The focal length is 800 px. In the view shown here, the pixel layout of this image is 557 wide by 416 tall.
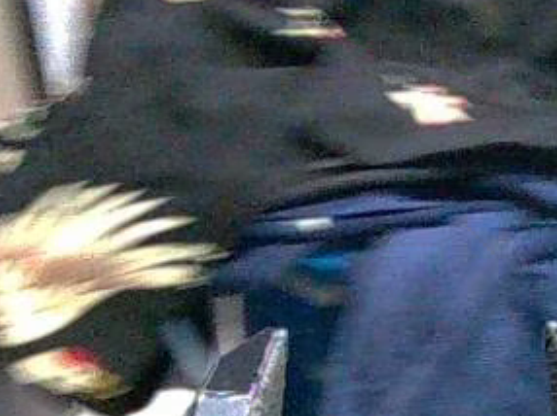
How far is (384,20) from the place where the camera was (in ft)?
1.115

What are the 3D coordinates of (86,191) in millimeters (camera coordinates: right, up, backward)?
(-71, 6, -305)

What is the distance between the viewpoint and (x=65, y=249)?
0.307 meters

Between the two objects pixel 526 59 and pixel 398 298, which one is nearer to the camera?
pixel 398 298

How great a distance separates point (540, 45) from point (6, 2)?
934mm

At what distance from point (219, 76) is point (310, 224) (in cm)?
6.6

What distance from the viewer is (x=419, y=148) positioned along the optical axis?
0.279m

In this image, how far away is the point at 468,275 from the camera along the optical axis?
257 mm

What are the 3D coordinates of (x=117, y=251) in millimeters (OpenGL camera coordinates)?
(-59, -16, -297)

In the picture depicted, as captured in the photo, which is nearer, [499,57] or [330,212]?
[330,212]

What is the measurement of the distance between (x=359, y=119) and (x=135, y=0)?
0.407ft

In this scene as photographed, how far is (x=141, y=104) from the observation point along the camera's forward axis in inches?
11.91

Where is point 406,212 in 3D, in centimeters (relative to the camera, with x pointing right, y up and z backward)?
(4.4, -0.2, -27.3)

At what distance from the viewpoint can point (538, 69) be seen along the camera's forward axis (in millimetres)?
351

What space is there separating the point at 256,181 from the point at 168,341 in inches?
2.92

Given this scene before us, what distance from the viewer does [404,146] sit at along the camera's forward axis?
28.1 centimetres

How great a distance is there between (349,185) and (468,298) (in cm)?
5.6

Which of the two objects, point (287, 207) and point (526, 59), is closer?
point (287, 207)

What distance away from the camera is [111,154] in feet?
0.990

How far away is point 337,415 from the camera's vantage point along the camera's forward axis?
27.6 cm

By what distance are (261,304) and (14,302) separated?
0.324ft
